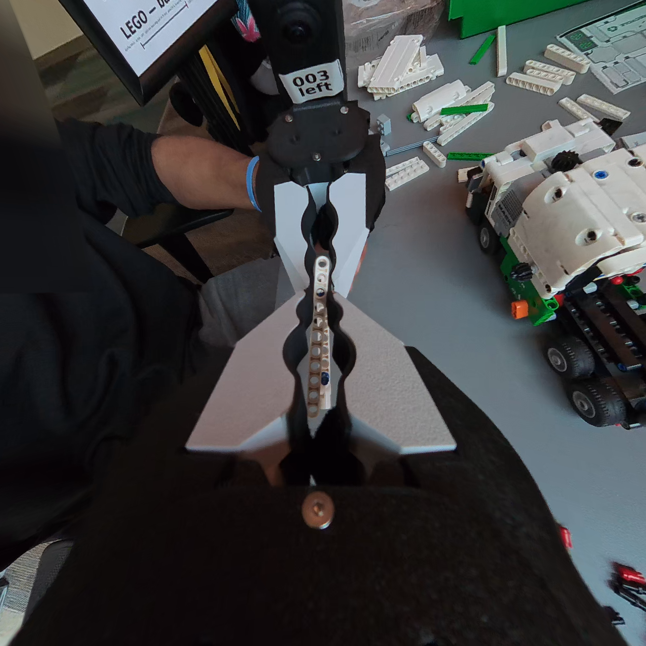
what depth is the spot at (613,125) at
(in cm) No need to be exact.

approximately 26 cm

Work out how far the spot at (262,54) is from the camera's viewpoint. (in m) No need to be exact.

approximately 0.82 m

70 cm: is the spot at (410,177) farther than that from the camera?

no

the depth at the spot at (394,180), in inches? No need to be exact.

approximately 12 in

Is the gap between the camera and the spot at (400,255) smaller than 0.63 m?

yes

